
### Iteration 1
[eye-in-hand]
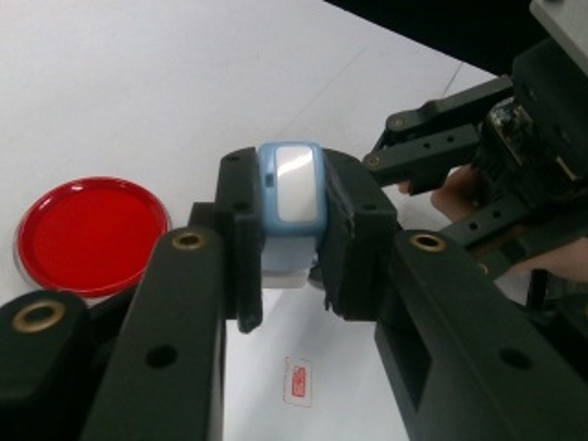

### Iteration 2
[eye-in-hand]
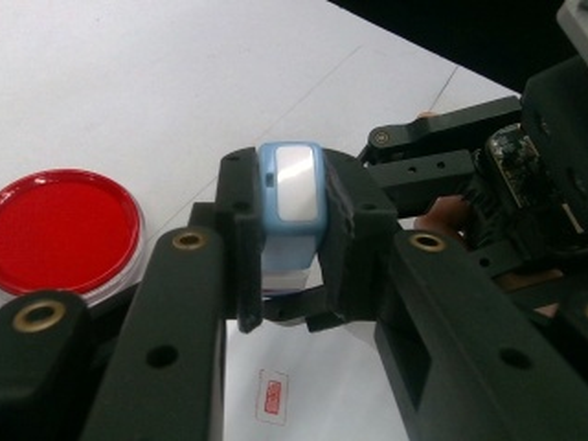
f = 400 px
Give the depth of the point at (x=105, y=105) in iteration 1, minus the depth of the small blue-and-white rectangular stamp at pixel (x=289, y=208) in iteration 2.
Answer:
17.8 cm
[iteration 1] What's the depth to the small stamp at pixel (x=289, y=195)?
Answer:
10.1 cm
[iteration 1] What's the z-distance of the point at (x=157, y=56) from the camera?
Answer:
33.0 cm
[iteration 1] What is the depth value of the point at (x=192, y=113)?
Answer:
29.8 cm
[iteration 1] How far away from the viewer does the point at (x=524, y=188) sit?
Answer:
16.2 cm
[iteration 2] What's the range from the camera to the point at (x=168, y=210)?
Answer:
22.7 cm
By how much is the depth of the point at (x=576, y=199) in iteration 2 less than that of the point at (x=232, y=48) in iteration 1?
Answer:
24.7 cm
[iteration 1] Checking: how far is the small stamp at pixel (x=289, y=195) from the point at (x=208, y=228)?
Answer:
2.7 cm
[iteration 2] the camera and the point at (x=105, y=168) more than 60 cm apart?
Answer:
No
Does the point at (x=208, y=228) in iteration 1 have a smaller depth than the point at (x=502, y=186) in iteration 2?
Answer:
Yes
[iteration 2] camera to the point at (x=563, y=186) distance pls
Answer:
12.1 cm
